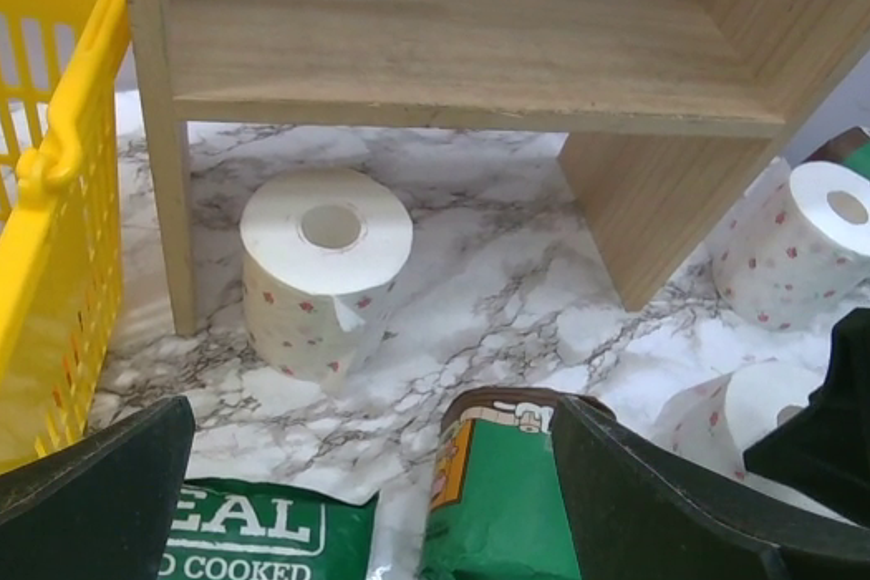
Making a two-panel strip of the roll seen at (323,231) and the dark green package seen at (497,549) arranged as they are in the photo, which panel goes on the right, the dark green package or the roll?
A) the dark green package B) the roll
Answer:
A
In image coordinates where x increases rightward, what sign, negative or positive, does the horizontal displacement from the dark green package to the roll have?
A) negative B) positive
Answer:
A
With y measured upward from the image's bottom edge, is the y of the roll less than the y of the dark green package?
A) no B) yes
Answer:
A
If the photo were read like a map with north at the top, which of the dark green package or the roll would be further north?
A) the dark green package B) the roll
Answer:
B
